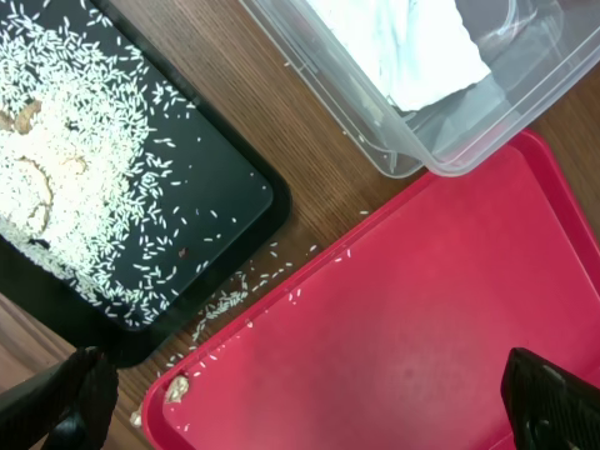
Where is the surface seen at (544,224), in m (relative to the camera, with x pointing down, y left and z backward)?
(-0.001, -0.221, -0.360)

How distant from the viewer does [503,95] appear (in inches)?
12.46

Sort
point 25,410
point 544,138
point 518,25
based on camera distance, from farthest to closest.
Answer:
point 544,138 > point 518,25 > point 25,410

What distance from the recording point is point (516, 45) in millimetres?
313

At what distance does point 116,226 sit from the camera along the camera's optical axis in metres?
0.309

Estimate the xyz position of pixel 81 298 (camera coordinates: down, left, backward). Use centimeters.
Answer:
(5.7, 17.0, -31.8)

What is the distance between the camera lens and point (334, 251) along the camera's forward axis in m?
0.337

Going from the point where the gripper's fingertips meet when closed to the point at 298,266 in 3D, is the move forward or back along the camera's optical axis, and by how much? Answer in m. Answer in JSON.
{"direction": "forward", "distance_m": 0.244}

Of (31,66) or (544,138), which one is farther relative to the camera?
(544,138)

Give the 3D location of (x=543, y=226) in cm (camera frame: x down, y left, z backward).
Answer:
(0.2, -22.1, -36.0)

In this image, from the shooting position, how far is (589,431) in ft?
0.212

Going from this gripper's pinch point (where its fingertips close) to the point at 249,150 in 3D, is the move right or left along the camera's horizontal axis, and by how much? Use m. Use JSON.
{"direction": "left", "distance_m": 0.040}

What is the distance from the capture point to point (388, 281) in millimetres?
352

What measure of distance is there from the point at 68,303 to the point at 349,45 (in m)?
0.283

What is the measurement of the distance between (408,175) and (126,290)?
9.60 inches

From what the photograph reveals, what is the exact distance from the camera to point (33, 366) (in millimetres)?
329

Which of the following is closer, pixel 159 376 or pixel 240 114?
pixel 240 114

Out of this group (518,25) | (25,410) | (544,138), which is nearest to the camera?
(25,410)

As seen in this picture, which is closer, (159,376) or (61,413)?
(61,413)

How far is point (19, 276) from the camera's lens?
29.5cm

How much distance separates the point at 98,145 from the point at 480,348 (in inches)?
14.64

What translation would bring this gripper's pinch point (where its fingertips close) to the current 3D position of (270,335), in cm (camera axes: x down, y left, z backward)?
(6.1, 2.6, -25.2)

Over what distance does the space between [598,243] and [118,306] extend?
416 millimetres

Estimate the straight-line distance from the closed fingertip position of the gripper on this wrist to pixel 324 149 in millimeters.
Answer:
245

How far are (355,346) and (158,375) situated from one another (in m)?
0.171

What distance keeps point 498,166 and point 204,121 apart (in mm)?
244

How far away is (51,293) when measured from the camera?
0.307 m
